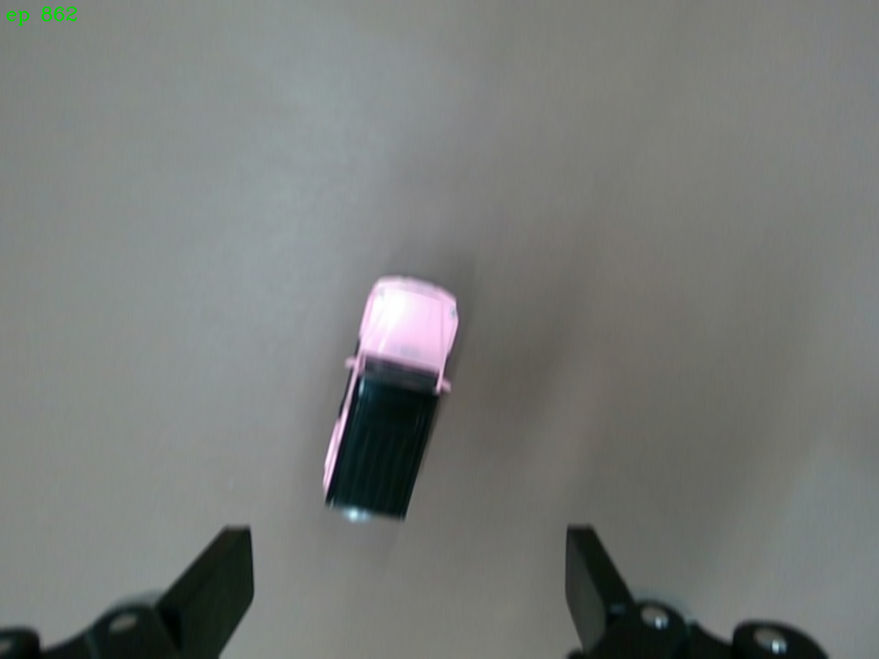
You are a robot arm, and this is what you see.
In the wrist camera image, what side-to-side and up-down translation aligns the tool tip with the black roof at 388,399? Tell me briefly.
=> 1.7 cm to the left and 2.1 cm up, then it's aligned.
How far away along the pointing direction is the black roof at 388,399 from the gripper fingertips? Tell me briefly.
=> Roughly 10.6 cm.
